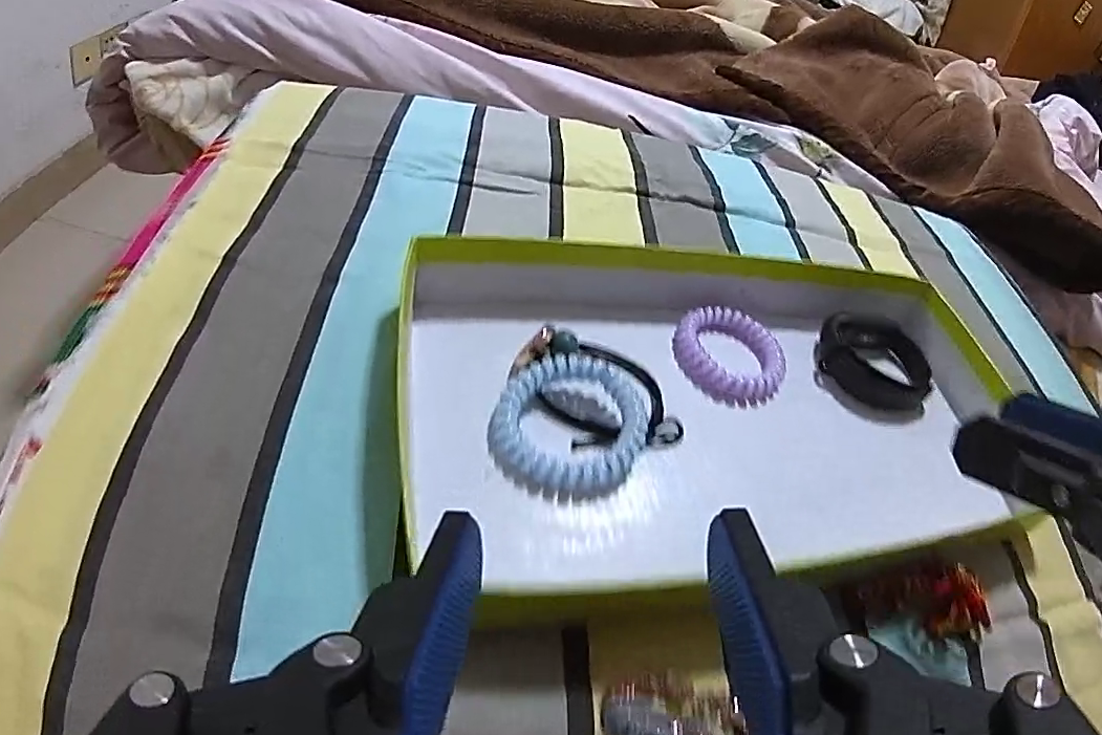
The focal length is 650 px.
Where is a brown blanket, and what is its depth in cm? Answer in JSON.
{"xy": [644, 20], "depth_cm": 72.6}
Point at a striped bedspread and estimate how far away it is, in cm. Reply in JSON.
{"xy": [190, 507], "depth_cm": 17.3}
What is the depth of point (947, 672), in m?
0.192
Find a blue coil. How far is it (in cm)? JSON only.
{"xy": [598, 470], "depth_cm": 21.4}
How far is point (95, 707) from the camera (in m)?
0.119
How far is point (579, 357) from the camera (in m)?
0.240
